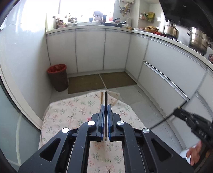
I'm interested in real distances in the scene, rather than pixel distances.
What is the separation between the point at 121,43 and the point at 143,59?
1.376 feet

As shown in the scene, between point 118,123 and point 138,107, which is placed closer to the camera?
point 118,123

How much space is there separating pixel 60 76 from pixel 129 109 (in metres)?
0.814

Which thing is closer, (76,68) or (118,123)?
(118,123)

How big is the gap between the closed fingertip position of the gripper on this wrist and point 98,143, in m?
0.332

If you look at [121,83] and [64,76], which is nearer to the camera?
[64,76]

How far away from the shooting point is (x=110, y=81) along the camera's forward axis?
123.2cm

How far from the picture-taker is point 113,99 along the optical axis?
0.573m

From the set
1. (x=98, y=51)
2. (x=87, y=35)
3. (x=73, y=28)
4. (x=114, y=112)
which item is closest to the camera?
(x=114, y=112)

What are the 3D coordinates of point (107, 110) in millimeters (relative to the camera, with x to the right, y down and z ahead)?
(2, 31, 108)

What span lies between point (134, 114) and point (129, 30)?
113.1cm

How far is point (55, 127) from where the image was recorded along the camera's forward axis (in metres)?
0.371

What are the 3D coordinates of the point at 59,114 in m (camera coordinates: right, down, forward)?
(-0.306, 0.177, 0.444)

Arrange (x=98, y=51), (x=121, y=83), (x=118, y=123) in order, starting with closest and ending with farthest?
1. (x=118, y=123)
2. (x=98, y=51)
3. (x=121, y=83)

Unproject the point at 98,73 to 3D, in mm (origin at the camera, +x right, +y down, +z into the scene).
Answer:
(-123, -230, 1342)

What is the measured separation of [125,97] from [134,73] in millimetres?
428

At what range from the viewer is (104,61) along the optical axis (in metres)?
1.219

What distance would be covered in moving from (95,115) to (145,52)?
102.2cm

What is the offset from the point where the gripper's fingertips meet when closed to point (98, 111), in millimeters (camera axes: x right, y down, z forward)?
(-51, 122, 369)

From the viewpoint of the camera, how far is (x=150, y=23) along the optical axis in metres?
1.056

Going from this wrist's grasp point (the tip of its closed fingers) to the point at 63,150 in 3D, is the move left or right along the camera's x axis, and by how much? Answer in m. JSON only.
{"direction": "left", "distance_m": 0.034}

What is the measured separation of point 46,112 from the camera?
459mm

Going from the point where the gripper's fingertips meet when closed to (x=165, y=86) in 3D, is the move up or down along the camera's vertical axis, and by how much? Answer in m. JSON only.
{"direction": "up", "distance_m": 0.041}

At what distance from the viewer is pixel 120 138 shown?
6.6 cm

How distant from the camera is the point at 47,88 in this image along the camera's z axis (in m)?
0.813

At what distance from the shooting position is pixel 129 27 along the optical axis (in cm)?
117.4

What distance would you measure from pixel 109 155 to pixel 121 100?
0.697 m
